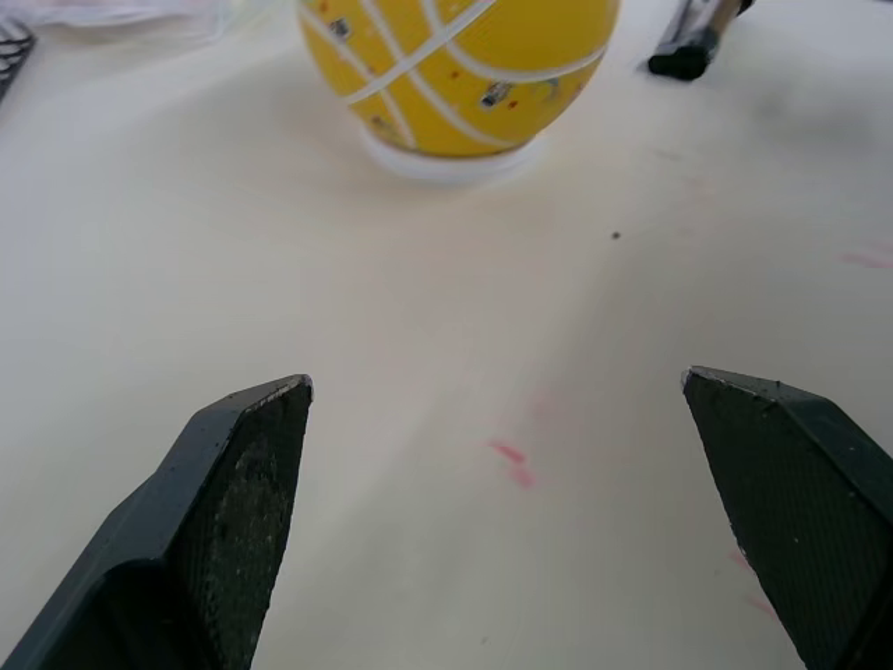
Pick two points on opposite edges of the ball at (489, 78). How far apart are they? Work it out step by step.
Real span ≈ 13.8 cm
Endpoints: (325, 78), (589, 78)
Apparent span = 589 − 325 = 264 px
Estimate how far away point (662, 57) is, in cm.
43.2
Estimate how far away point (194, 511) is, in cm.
5.8
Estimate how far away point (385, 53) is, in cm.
24.7
